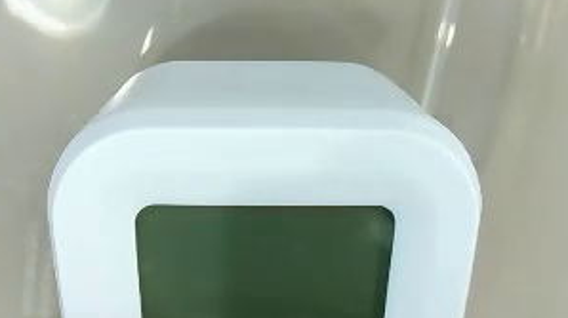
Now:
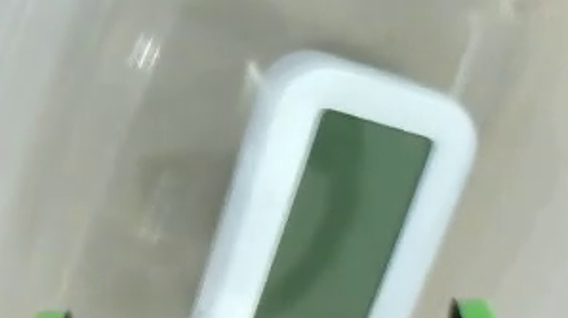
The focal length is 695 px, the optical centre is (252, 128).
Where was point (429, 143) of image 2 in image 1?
moved
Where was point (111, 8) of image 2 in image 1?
out of view
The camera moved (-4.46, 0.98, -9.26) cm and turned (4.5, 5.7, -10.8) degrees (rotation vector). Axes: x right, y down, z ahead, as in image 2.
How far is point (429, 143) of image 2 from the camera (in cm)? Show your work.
Match in image 1: it moved, so can't triangulate
Depth ~ 22.0 cm
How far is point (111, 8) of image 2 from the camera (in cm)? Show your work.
Match in image 1: out of view, so can't triangulate
Depth ~ 24.9 cm
